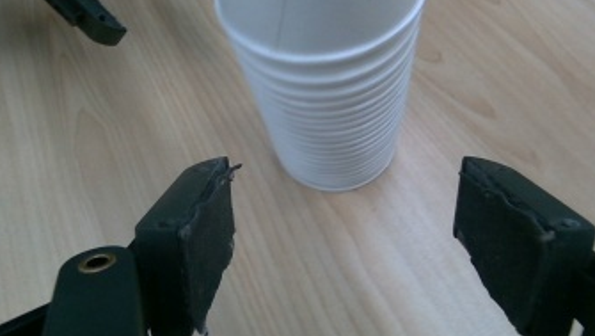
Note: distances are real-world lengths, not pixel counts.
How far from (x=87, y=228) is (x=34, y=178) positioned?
0.184 ft

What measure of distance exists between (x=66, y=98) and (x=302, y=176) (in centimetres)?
18.3

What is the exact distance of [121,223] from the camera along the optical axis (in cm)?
23.0

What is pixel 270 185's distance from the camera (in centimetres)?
22.6

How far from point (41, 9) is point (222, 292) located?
0.28 metres

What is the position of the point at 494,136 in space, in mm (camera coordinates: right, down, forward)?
(115, -19, 219)

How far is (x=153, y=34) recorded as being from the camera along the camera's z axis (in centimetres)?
28.9

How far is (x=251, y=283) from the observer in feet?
0.67

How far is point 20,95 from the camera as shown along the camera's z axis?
28.2 centimetres

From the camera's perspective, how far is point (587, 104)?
21.9 cm

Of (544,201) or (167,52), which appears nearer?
(544,201)

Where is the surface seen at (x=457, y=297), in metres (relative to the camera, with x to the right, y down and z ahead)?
(0.079, 0.064, 0.187)

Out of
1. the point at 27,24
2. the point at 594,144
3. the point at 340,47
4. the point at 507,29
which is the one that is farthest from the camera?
the point at 27,24

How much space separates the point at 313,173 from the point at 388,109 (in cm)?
5.9

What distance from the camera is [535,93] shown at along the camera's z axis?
0.23 metres

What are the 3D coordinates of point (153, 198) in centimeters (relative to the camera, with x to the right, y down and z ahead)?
(-8.5, 1.8, 23.4)

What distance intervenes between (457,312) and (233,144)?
0.15 meters

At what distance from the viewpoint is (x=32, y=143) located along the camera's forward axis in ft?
0.86

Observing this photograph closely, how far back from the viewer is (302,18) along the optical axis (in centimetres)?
10.9

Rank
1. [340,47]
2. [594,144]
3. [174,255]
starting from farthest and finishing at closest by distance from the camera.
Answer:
1. [594,144]
2. [340,47]
3. [174,255]

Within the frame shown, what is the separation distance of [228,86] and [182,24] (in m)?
0.07

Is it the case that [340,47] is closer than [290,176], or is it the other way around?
[340,47]

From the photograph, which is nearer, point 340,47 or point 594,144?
point 340,47
